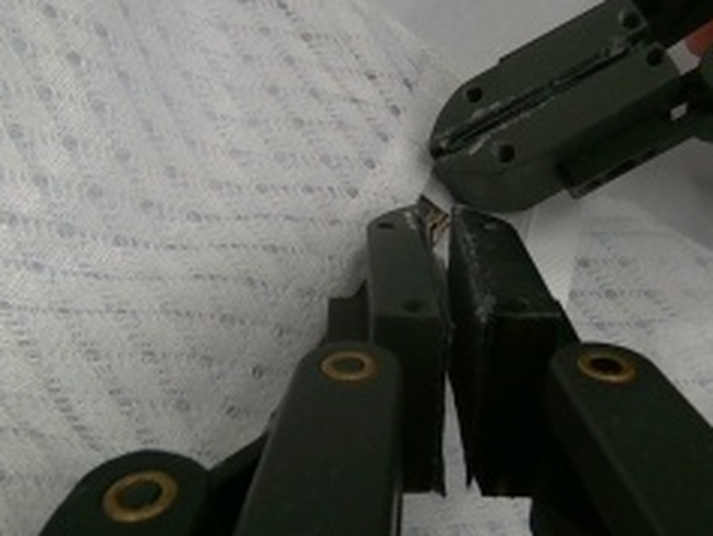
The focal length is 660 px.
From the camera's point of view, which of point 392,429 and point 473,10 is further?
point 473,10

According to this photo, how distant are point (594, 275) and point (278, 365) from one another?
7.3 centimetres

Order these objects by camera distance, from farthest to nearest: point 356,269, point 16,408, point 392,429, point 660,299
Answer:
point 660,299 → point 356,269 → point 16,408 → point 392,429

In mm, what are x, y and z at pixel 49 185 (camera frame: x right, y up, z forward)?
(-46, 13, 99)

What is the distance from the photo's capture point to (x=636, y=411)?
0.207ft

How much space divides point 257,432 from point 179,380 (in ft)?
0.047

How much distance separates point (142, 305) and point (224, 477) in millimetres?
42

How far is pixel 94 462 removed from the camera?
9.1cm

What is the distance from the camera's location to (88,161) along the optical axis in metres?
0.102

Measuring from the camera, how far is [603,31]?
11.0 centimetres

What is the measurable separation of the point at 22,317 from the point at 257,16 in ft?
0.225

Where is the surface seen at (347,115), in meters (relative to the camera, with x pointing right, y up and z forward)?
(-0.002, 0.029, 0.124)

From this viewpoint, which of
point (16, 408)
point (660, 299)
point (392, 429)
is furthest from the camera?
point (660, 299)

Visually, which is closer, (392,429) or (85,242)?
(392,429)

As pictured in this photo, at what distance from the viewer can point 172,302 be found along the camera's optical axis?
0.329ft

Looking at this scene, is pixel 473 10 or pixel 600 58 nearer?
pixel 600 58

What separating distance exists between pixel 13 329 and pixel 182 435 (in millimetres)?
28

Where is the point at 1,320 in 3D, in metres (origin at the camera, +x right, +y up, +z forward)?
(-0.049, -0.007, 0.091)

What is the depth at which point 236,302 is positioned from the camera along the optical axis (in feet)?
0.342

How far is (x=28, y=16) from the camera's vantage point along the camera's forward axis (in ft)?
0.342

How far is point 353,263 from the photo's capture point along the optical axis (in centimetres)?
11.4

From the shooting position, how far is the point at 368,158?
0.405ft

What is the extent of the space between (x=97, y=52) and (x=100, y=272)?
38mm
